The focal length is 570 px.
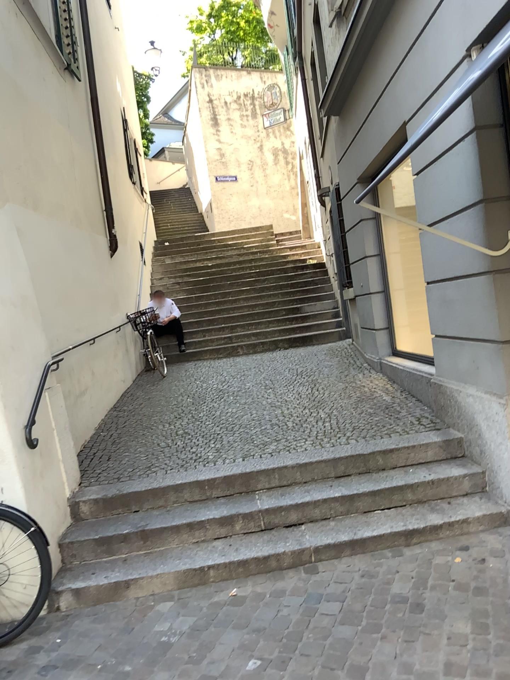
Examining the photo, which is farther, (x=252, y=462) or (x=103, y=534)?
(x=252, y=462)

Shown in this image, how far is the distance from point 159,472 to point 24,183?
8.03ft

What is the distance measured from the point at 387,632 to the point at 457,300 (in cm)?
204

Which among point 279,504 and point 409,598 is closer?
point 409,598

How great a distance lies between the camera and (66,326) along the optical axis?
15.7 feet

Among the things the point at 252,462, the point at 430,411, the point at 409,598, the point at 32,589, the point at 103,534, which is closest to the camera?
the point at 409,598

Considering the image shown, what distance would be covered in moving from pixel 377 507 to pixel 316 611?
99cm

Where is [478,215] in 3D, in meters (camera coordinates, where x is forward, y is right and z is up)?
(3.32, 1.30, 0.72)

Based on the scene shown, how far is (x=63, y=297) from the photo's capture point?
4.86m

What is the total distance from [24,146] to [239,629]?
3852mm

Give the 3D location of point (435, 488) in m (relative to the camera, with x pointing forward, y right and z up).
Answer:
(3.62, 1.15, -0.96)

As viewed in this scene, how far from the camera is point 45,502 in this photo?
3.37m

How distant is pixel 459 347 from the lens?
376 centimetres

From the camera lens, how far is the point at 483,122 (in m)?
3.18

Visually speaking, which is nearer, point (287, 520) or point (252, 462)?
point (287, 520)

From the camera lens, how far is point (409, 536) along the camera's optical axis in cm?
332

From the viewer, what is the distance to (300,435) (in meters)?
4.43

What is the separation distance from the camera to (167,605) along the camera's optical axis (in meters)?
2.96

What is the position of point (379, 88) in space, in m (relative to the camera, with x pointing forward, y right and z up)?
(4.69, 1.02, 2.07)

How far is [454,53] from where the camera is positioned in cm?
319

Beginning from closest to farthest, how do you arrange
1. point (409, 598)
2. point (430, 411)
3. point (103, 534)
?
point (409, 598) < point (103, 534) < point (430, 411)

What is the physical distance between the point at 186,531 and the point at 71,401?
5.18 feet

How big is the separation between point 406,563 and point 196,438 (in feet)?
7.00
